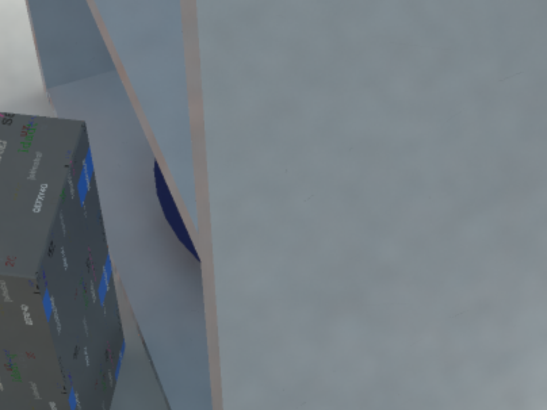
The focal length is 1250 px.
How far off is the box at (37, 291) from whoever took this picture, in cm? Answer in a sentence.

The camera is 50.7cm from the box at (37, 291).

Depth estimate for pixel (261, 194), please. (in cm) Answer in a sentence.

It's about 38.0cm away.

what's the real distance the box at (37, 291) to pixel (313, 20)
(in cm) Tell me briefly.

Estimated: 22.3cm.

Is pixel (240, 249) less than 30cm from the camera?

no

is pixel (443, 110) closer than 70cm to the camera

yes

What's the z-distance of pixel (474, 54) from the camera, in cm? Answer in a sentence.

Its depth is about 36.7cm.

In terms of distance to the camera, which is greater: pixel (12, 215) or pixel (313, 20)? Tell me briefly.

Pixel (12, 215).

